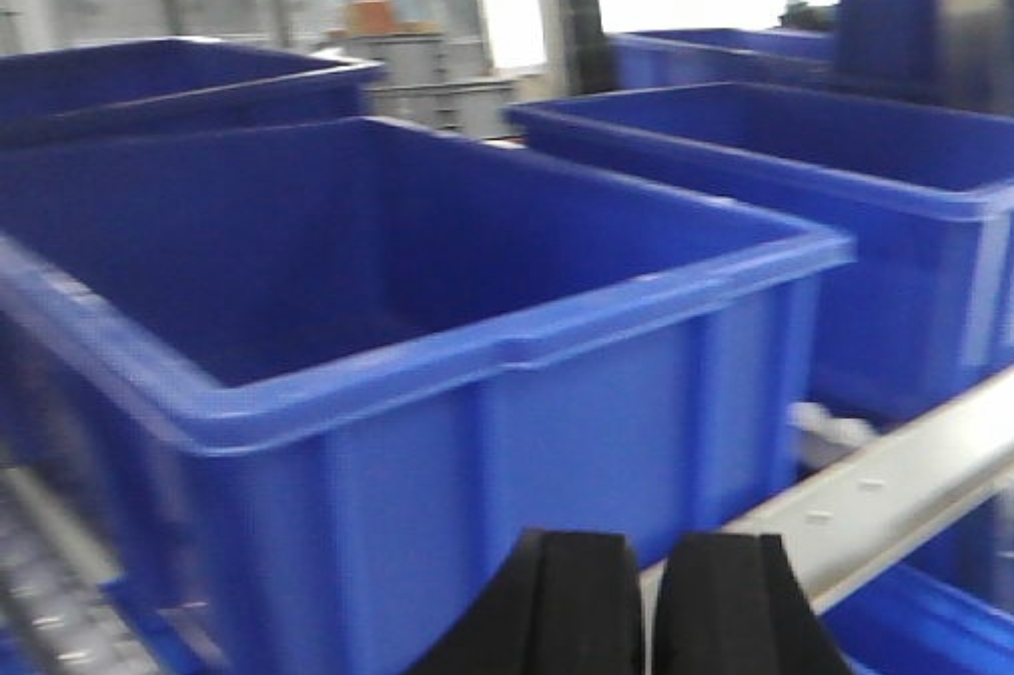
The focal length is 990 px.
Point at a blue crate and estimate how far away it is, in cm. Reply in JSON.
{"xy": [309, 297], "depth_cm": 83.9}
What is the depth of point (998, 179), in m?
0.945
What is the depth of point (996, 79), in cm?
103.7
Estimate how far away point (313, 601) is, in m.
0.388
